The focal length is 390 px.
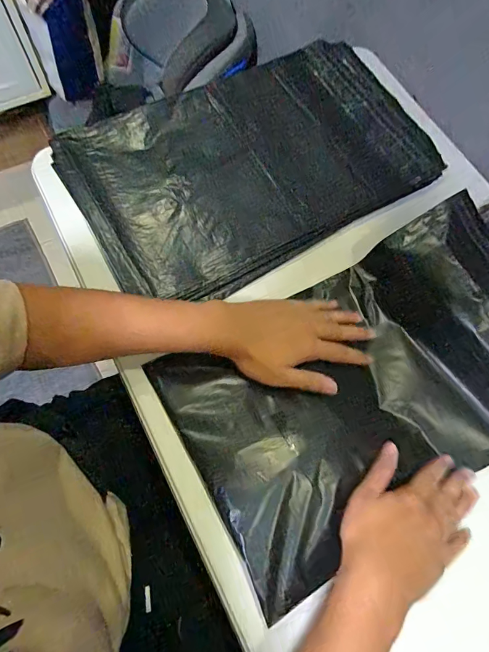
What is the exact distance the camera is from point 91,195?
52.0 cm

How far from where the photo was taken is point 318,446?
42.8cm

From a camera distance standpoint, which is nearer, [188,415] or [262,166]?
[188,415]

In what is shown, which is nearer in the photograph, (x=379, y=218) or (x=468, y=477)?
(x=468, y=477)

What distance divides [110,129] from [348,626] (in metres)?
0.621

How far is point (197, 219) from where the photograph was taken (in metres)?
0.519

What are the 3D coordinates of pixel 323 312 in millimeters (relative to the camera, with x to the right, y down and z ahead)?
(95, -17, 476)

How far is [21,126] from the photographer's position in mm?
1289

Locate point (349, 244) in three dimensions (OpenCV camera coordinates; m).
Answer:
(0.147, -0.114, 0.552)

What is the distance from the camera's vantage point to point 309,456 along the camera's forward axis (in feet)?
1.375

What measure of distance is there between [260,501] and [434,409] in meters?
0.244

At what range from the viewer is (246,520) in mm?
387

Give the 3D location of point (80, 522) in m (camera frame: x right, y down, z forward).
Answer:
(-0.174, 0.208, 0.425)

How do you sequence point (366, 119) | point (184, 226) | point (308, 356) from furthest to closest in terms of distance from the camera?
point (366, 119) > point (184, 226) > point (308, 356)

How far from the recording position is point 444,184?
0.572 m

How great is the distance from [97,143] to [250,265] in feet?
0.907

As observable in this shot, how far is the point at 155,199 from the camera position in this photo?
526 millimetres

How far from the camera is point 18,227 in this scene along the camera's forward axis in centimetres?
123.2

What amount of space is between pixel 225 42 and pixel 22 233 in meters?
0.819

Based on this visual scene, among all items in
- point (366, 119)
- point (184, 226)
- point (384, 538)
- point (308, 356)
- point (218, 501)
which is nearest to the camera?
point (384, 538)

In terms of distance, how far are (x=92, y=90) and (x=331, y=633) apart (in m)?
1.433

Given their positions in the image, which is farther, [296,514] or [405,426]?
[405,426]

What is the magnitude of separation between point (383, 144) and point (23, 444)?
1.962 ft
